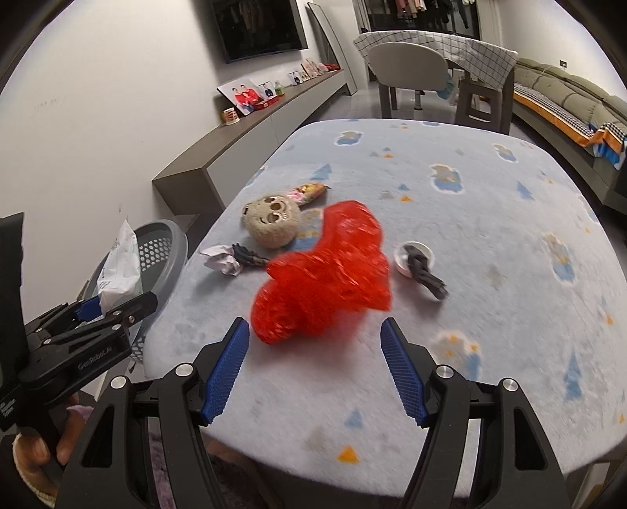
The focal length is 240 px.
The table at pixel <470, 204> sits 0.274 metres from the camera.
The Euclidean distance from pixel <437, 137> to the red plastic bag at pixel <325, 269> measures 0.455 metres.
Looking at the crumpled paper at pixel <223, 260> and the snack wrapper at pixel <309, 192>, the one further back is the snack wrapper.
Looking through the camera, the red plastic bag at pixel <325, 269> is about 0.168 metres away.
